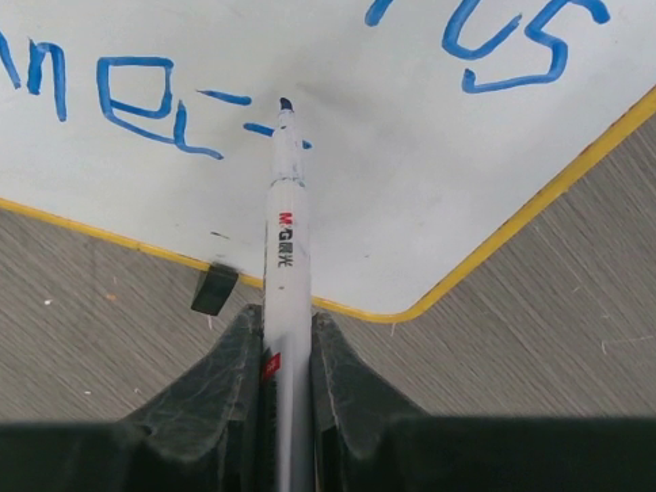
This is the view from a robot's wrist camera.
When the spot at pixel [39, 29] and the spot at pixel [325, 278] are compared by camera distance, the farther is the spot at pixel [325, 278].
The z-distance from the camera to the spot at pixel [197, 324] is 0.29 m.
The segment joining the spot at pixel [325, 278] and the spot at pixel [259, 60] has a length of 0.12 m.
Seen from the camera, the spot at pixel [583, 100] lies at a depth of 0.15 m.
